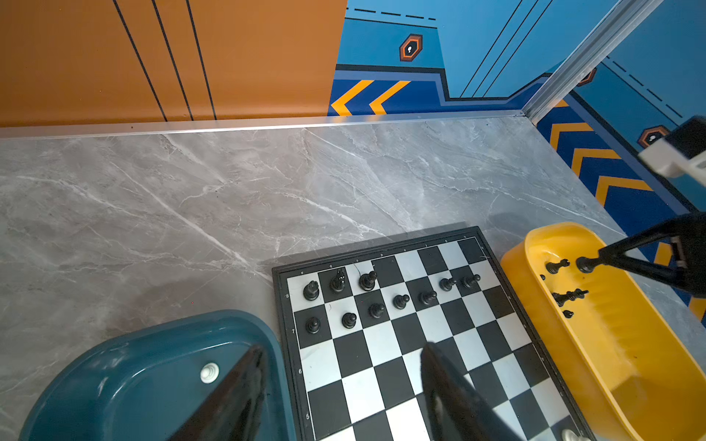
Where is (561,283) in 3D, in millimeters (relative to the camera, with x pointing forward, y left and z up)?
(395, -347, -101)

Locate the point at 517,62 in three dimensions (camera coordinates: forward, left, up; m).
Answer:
(0.546, -0.382, 0.318)

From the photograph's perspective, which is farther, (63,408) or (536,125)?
(536,125)

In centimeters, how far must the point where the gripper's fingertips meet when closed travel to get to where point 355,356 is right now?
19.1

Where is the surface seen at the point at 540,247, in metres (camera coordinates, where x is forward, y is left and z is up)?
(0.415, -0.330, -0.049)

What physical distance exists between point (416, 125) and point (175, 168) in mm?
436

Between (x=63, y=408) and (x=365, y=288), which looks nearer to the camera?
(x=63, y=408)

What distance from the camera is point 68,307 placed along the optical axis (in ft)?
0.81

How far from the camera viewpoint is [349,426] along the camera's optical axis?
0.765 ft

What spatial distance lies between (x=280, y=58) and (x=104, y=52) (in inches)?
8.56

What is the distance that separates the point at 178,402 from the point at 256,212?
0.664ft

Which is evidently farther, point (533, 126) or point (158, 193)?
point (533, 126)

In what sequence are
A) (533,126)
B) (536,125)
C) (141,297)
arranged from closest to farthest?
(141,297)
(533,126)
(536,125)

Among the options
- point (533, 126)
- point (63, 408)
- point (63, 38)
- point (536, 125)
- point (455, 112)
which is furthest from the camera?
point (536, 125)

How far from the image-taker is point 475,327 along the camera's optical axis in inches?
12.15

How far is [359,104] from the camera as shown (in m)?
0.50

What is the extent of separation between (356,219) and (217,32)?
0.30m

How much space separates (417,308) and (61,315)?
1.215 ft

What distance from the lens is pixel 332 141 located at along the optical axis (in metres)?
0.44

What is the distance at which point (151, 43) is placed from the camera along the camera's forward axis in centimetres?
31.7

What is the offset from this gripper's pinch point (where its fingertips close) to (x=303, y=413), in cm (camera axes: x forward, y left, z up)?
(13.6, 3.7, -12.1)

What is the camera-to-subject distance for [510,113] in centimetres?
63.7

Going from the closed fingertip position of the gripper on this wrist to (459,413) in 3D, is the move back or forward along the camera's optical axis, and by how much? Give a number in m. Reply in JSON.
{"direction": "back", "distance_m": 0.029}

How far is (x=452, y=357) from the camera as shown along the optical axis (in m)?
0.28

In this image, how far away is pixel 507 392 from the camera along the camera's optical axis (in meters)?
0.28

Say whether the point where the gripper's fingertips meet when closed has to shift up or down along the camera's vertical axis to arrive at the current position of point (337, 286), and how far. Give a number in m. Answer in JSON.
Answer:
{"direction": "down", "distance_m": 0.024}
